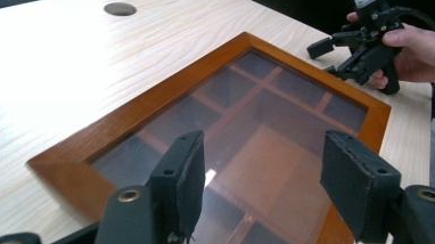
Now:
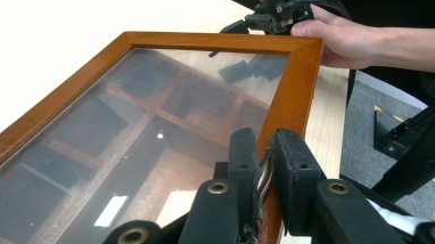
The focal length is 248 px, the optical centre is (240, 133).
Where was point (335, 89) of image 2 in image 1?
[418, 105]
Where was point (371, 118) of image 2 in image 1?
out of view
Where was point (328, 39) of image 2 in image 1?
[419, 46]
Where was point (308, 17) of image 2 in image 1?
[399, 27]
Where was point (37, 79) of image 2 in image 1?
[167, 66]
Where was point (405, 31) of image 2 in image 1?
out of view
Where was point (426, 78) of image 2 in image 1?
out of view
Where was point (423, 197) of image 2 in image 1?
out of view
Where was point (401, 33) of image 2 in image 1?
out of view
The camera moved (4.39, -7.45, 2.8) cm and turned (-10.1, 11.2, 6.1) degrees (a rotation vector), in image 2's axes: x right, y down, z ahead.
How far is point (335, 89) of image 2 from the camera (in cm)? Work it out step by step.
Same point in image 1: (418, 105)
Lens distortion: small
Corrected for the turn = (418, 105) rotated by (10.1, -11.2, -6.1) degrees = (352, 50)
Disparity in y = 50 - 89 = -39 px
Pixels from centre = 50 - 133 = -83 px
Depth = (focal length * move down - pixels from centre * move ahead) / disparity = (248 * (-7.45) - (-83) * 2.8) / (-39) = (-1847.6 - (-232.4)) / (-39) = -1615.2 / (-39) = 41.4 cm
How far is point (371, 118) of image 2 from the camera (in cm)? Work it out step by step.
Same point in image 1: out of view, so can't triangulate
Estimated depth: about 158.7 cm
